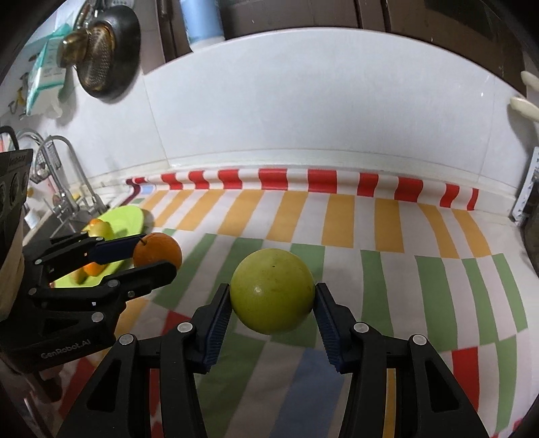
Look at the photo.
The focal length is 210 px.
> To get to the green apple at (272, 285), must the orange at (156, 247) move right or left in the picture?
right
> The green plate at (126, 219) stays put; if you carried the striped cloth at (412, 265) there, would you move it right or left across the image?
left
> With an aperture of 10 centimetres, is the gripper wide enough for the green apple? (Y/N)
Y
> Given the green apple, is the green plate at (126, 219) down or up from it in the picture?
up
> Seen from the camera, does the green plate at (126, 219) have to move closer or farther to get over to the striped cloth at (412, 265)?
closer
